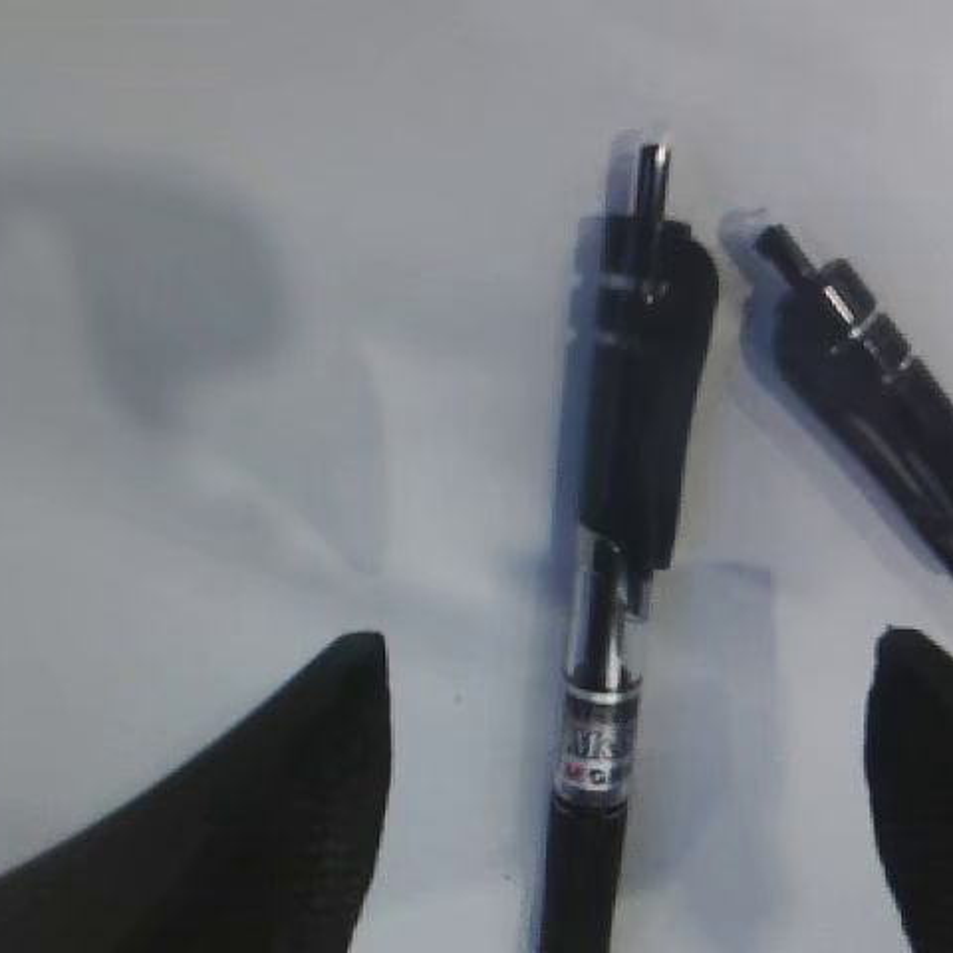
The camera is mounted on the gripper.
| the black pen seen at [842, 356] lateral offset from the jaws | right: 2.8 centimeters |
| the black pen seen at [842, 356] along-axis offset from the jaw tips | 2.3 centimeters |
